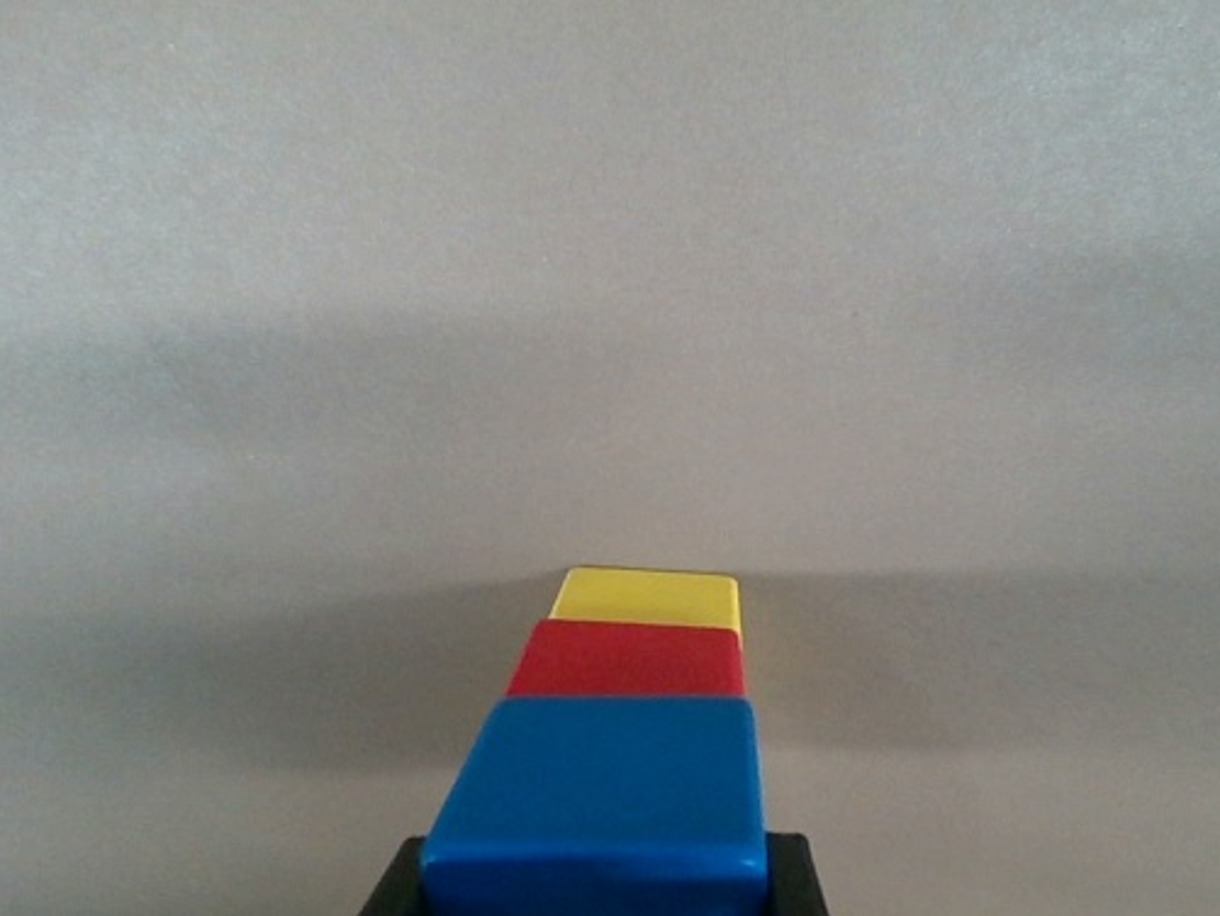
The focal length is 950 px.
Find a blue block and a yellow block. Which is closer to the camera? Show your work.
Blue block: pixel (597, 846), depth ~ 13.1 cm
Yellow block: pixel (597, 593), depth ~ 25.5 cm
Compare the depths: 13.1 < 25.5
Closer to the camera: blue block
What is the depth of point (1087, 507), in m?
0.262
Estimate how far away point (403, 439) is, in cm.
26.4
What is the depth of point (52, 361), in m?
0.263
